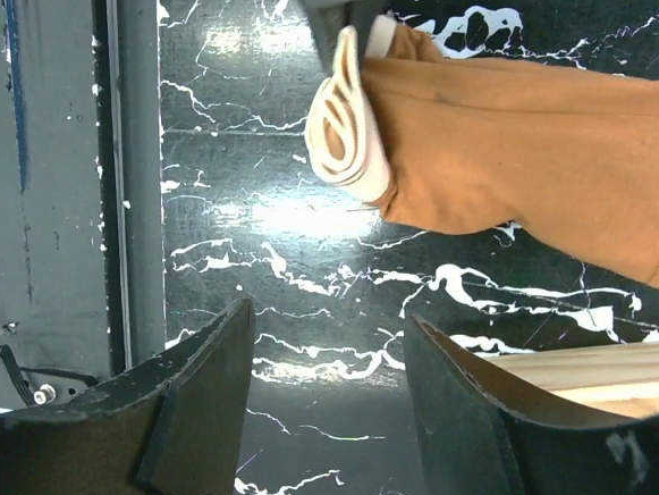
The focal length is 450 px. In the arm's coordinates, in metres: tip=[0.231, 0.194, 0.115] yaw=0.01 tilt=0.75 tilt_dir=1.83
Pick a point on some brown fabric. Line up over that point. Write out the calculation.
Brown fabric: pixel (572, 153)
Going straight down, the gripper lands at: (369, 273)
Offset right in the picture: about 0.091 m
Offset up in the picture: about 0.059 m
Picture right, in the arm's axes = (cos(yaw), sin(yaw)) = (cos(0.01), sin(0.01)) = (1.000, 0.010)
Picture up, in the arm's axes = (-sin(yaw), cos(yaw)) = (-0.010, 1.000)
Move = offset right * picture right + offset up * picture up = 0.091 * (1.000, 0.010) + 0.059 * (-0.010, 1.000) = (0.090, 0.060) m
Target = tip + move = (0.231, 0.194) + (0.090, 0.060) = (0.321, 0.254) m
Length of the move = sqrt(0.090^2 + 0.060^2) = 0.108 m
Lined up already (within 0.02 m)? 0.108 >= 0.02, so no
